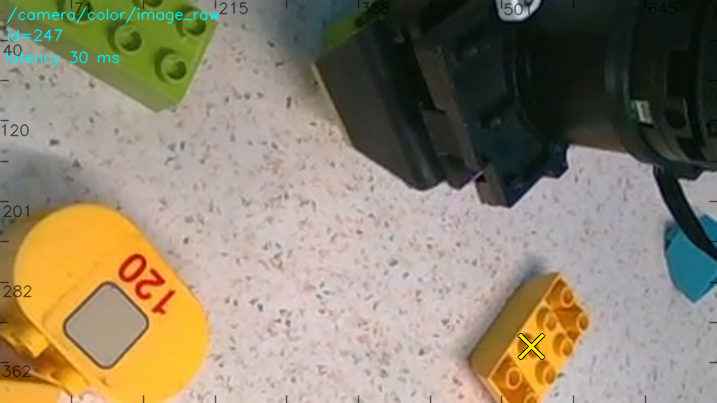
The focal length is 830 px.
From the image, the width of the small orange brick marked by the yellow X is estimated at 37 mm.
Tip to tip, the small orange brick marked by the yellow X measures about 63 mm.
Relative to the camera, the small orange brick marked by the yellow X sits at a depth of 356 mm.
